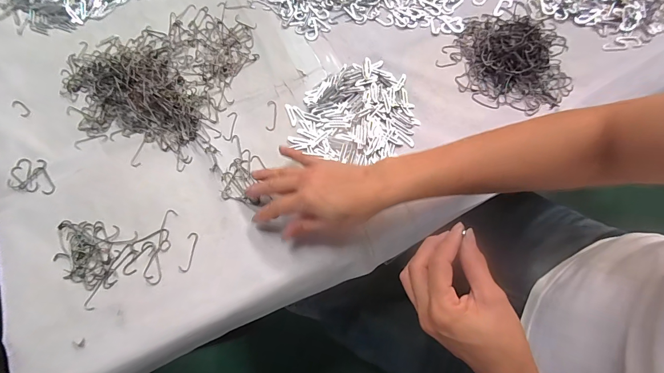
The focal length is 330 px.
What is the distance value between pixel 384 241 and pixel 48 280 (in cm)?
37.7

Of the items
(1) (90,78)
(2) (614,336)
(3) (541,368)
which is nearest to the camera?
(2) (614,336)

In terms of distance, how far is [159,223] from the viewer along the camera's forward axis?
1.273ft

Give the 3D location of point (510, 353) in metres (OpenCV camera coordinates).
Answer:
(0.130, 0.122, 0.240)

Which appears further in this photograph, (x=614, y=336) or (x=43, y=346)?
(x=43, y=346)

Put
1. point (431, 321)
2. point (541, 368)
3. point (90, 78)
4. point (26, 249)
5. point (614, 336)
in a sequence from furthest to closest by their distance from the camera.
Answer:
point (90, 78) > point (26, 249) > point (541, 368) > point (614, 336) > point (431, 321)

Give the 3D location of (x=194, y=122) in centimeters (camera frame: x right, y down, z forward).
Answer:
(-17.9, -8.3, 42.9)

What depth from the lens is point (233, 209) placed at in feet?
1.285

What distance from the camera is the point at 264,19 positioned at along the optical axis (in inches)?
19.55

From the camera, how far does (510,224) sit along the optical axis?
47.1 centimetres

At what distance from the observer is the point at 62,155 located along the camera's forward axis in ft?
1.380

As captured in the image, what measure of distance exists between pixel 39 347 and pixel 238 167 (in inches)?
10.82

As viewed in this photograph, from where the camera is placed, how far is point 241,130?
0.430 metres

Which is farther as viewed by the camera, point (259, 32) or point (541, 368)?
point (259, 32)

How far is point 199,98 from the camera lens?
0.444 m

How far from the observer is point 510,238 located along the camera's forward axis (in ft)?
1.503

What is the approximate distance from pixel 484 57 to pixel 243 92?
331mm

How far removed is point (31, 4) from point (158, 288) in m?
0.499

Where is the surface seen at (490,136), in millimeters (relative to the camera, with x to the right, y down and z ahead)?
(151, -48, 314)

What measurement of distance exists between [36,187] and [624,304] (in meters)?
0.650

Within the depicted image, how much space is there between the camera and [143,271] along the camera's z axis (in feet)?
1.214

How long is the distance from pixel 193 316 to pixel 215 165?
0.175m

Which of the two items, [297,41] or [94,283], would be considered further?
[297,41]
